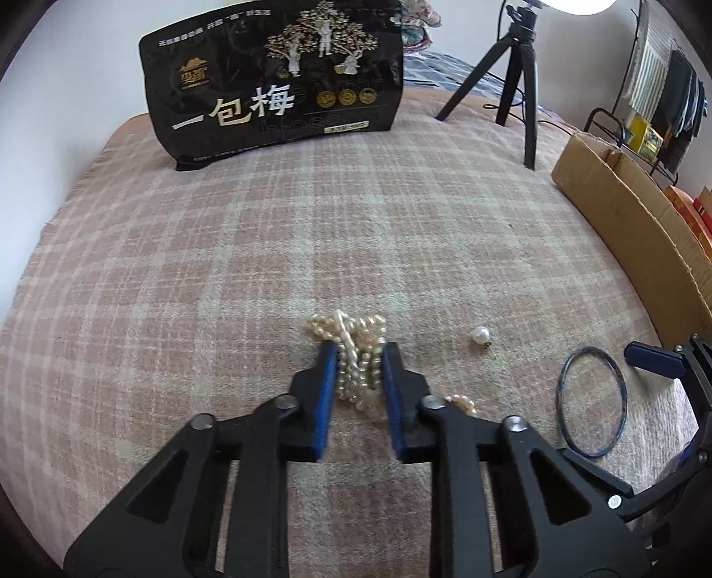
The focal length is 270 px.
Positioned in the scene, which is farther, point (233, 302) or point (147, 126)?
point (147, 126)

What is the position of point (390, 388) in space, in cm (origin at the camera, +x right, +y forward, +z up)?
(1.1, 8.9, -3.7)

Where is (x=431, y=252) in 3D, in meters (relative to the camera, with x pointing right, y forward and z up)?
(0.044, 0.157, 0.016)

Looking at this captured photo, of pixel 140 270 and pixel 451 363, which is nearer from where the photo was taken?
pixel 451 363

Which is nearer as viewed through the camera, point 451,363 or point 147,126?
point 451,363

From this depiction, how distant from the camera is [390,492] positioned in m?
0.084

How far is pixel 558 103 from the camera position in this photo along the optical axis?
1.238m

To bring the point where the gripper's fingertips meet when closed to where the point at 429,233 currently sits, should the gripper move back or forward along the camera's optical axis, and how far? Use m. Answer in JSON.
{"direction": "forward", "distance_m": 0.035}

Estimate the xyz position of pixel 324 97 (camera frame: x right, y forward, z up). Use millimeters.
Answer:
(-29, 206, 164)

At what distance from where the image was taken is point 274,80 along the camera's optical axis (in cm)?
18.2

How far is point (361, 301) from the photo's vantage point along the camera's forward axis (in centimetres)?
13.5

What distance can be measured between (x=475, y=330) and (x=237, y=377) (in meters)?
0.114

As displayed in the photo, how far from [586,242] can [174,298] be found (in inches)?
12.18

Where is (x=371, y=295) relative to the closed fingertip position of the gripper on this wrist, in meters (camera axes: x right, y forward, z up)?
(0.008, 0.007, 0.027)

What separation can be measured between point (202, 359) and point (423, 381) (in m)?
0.098

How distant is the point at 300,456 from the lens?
6.2 cm

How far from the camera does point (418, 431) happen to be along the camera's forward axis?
0.068m

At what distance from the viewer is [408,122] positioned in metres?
0.274

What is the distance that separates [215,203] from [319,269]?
0.101 meters

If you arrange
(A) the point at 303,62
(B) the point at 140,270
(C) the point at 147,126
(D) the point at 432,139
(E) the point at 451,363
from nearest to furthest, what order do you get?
1. (E) the point at 451,363
2. (B) the point at 140,270
3. (A) the point at 303,62
4. (D) the point at 432,139
5. (C) the point at 147,126

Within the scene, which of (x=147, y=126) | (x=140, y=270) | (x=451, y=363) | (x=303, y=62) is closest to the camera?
(x=451, y=363)

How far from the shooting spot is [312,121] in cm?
22.1

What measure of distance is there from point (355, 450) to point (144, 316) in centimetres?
13.0

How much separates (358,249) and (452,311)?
2.45 inches

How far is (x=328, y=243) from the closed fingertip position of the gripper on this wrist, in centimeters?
6.4

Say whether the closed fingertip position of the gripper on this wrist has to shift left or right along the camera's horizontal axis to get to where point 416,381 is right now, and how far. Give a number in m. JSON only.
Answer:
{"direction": "right", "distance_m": 0.021}

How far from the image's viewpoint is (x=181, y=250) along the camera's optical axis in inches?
5.83
